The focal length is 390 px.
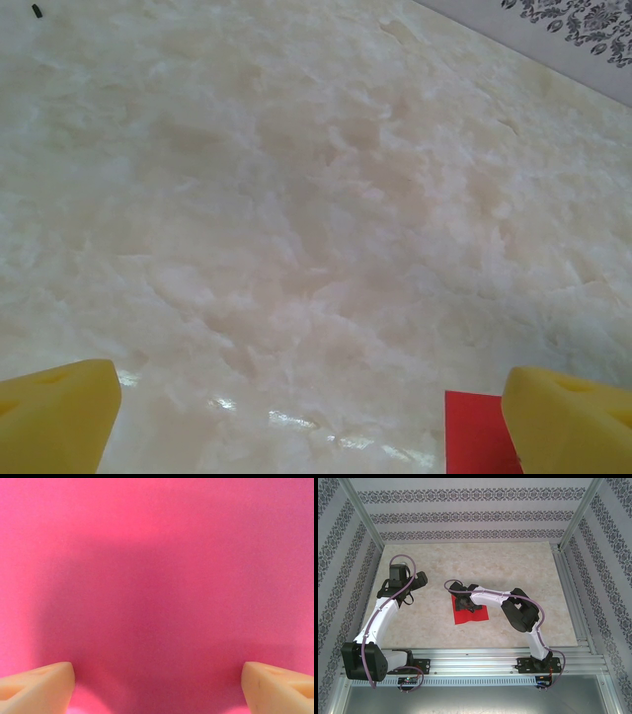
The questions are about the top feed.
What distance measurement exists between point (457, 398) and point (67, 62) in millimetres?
394

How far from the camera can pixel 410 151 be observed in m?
0.358

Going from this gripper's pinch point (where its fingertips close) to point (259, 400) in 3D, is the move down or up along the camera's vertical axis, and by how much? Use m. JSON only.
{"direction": "down", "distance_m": 0.073}

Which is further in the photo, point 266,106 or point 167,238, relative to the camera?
point 266,106

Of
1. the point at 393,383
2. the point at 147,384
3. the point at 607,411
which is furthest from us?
the point at 393,383

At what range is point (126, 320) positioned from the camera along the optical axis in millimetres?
251

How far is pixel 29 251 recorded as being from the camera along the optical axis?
24.7 centimetres

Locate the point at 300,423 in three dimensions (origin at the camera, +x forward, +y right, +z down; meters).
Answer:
(0.262, -0.006, 0.124)

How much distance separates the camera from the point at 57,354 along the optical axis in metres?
0.235

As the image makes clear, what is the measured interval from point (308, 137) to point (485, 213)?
179 millimetres

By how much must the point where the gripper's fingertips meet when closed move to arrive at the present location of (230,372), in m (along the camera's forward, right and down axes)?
(0.165, -0.054, 0.054)

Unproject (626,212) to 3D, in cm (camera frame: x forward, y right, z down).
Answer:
(41.8, 34.5, -3.0)

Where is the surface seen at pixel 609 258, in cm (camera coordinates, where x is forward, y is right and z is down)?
(39.0, 30.5, 1.8)

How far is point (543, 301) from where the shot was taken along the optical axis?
350mm

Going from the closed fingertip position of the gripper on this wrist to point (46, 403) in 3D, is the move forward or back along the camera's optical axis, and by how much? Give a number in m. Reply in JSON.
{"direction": "back", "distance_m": 0.024}

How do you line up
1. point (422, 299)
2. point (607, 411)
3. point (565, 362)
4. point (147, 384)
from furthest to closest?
point (565, 362) → point (422, 299) → point (147, 384) → point (607, 411)

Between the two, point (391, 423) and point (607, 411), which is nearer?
point (607, 411)

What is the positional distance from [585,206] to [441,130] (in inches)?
7.00

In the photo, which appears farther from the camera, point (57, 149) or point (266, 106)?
point (266, 106)

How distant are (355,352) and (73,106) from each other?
0.903 ft

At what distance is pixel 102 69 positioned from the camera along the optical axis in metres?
0.298

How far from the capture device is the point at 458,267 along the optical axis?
1.099ft

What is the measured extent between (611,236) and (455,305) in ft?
0.713

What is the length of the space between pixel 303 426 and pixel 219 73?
0.283 metres

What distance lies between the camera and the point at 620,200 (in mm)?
421

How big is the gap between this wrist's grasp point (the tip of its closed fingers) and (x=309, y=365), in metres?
0.189

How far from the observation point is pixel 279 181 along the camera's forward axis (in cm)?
31.1
